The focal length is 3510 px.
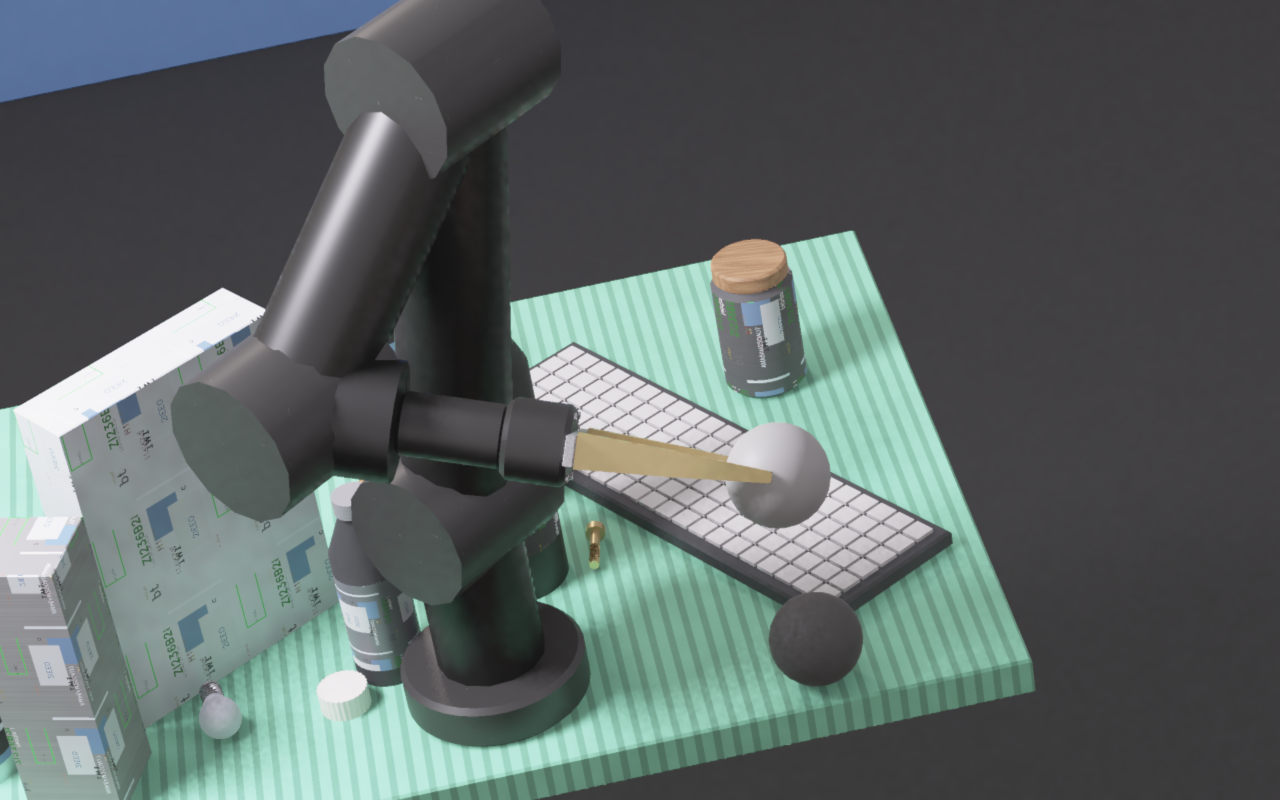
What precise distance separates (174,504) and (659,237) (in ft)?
6.295

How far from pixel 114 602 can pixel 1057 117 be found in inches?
87.71

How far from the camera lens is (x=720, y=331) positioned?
2.779m

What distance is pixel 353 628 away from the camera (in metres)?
2.540

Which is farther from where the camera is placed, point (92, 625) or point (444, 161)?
point (92, 625)

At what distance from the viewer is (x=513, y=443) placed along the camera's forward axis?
2.179 meters

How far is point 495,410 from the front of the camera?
2204mm

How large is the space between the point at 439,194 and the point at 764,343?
0.621 metres

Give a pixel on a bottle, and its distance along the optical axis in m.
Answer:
(368, 601), 2.518 m

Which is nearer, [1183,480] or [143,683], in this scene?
[143,683]

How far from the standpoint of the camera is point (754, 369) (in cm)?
277.7

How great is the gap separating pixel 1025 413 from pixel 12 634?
1.769 meters

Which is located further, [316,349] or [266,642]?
[266,642]

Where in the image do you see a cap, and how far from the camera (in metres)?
(344, 695), 2.532 metres

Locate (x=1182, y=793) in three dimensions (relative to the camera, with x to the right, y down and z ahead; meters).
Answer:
(0.521, 0.378, 3.376)

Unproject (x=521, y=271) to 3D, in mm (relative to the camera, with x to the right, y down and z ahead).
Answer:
(-147, -159, 4357)

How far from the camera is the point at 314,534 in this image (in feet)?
8.581

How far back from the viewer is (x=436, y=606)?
2461mm

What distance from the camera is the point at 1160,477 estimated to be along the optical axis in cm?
380.4
